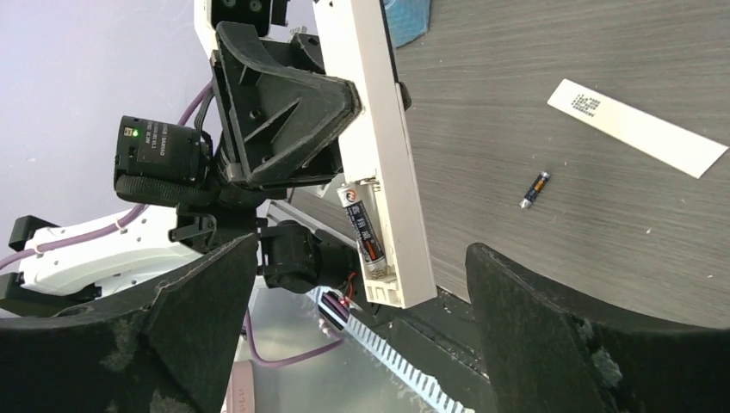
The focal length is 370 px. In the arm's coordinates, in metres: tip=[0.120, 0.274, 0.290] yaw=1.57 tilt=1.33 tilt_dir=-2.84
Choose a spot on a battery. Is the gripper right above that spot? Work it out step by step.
Battery: pixel (543, 176)
Where the gripper would land: (396, 255)
Gap right in the image ≈ -0.037 m (as if seen from straight overhead; perspective puts the point's pixel right of the landing spot)
Gap up in the image ≈ 0.113 m
Image right, in the arm's axes = (cos(yaw), sin(yaw)) = (cos(1.57), sin(1.57)) = (0.001, 1.000)
Image up, in the arm's axes = (-sin(yaw), cos(yaw)) = (-1.000, 0.001)
Move = gap right × image right + gap up × image up = -0.037 × (0.001, 1.000) + 0.113 × (-1.000, 0.001) = (-0.113, -0.037) m
Goal = tip + move = (0.120, 0.274) + (-0.113, -0.037) = (0.007, 0.237) m
Distance to move = √((-0.113)² + (-0.037)²) = 0.119 m
Lined up (within 0.02 m)? 0.119 ≥ 0.02, so no
